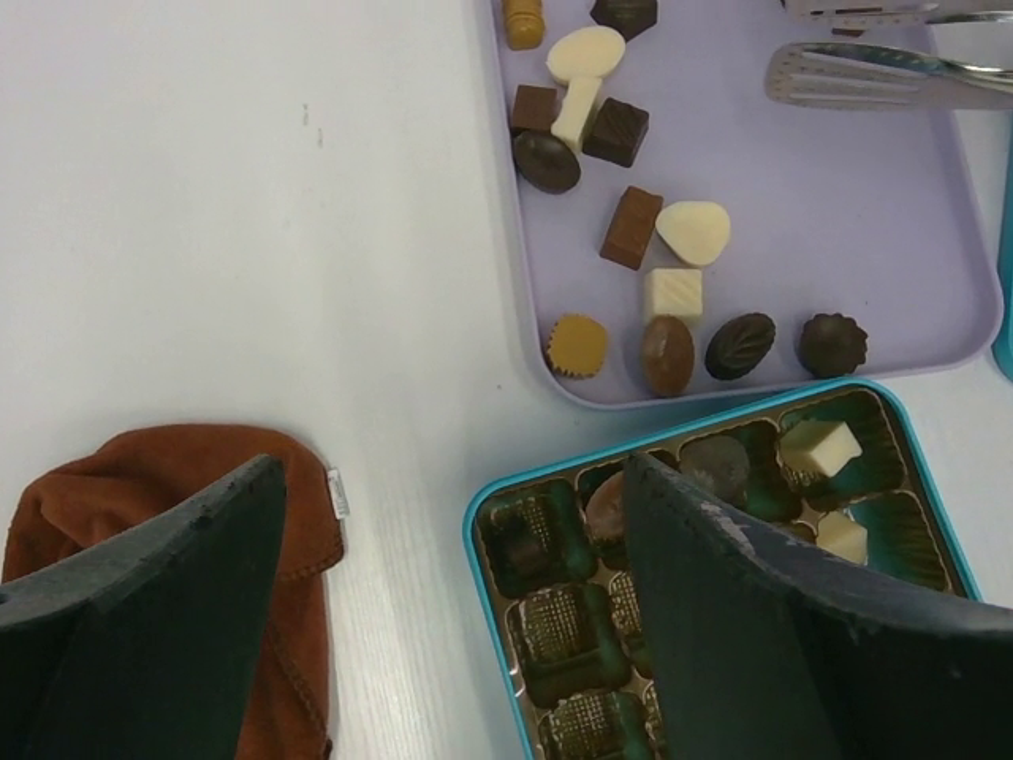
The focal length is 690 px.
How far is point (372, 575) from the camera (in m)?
0.322
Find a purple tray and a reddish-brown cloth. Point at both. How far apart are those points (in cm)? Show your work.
Purple tray: at (838, 182), depth ≈ 34.0 cm
Reddish-brown cloth: at (157, 463), depth ≈ 32.5 cm
Offset across the image ≈ 36.1 cm
Depth offset = 34.0 - 32.5 = 1.5 cm
Total distance = √(offset across the image² + depth offset²) = √(36.1² + 1.5²) = 36.1 cm
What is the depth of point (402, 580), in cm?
32.1
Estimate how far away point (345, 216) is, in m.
0.354
